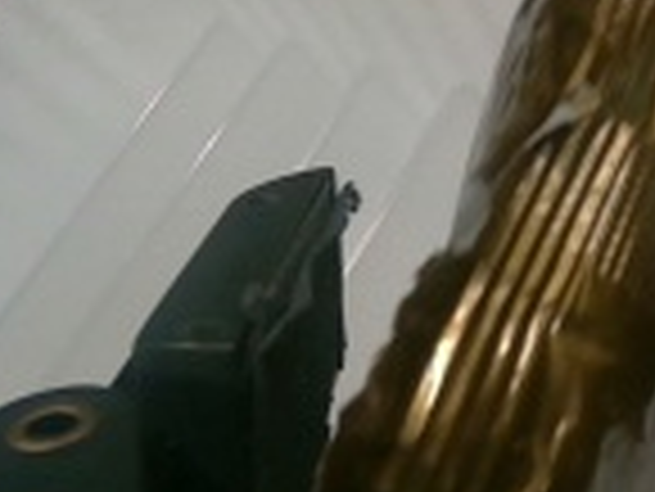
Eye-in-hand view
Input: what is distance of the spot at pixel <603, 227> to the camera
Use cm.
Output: Maybe 6.5 cm.
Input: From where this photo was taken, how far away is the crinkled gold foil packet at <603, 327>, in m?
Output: That's 0.064 m.
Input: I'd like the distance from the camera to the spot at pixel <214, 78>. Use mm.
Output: 263 mm or so.
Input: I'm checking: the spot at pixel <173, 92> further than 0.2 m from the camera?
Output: yes
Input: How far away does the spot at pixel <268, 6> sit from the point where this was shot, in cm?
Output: That's 24.9 cm.
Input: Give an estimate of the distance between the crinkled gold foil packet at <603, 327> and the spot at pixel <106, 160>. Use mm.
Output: Looks like 224 mm.
